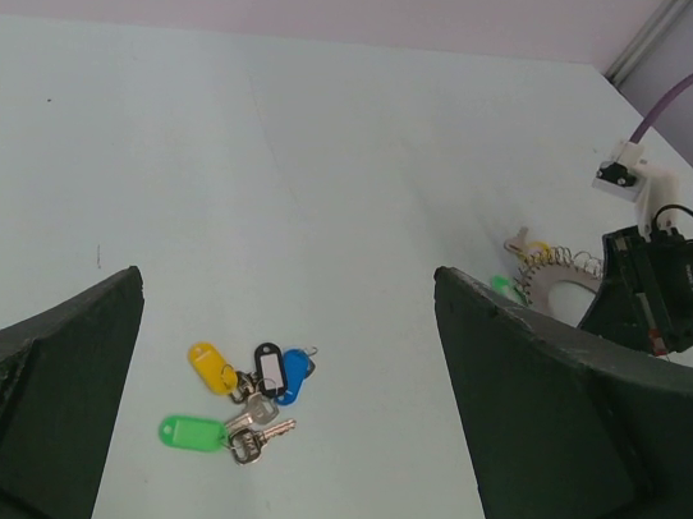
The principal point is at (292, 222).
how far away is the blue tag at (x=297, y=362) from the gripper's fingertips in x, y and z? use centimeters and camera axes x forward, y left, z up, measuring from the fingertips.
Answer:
(25.9, -0.6, -9.7)
